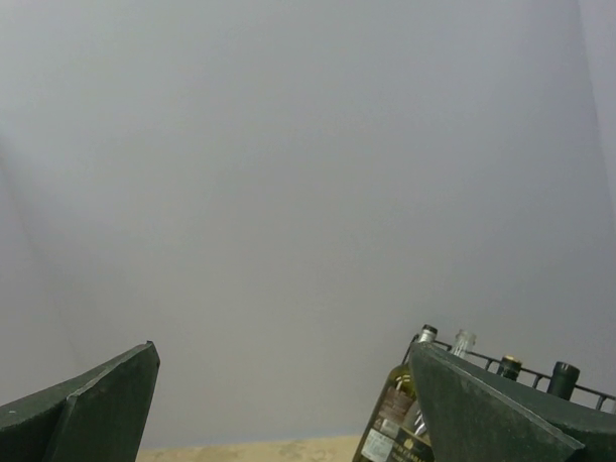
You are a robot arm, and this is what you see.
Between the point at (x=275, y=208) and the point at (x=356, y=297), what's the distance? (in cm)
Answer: 23.8
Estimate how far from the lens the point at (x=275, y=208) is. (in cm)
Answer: 87.5
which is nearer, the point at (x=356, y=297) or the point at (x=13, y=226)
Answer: point at (x=356, y=297)
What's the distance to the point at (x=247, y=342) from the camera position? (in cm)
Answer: 95.4
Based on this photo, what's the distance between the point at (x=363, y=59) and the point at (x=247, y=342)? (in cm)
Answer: 61.9
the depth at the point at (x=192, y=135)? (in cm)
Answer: 88.4
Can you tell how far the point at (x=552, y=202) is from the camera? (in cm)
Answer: 75.0
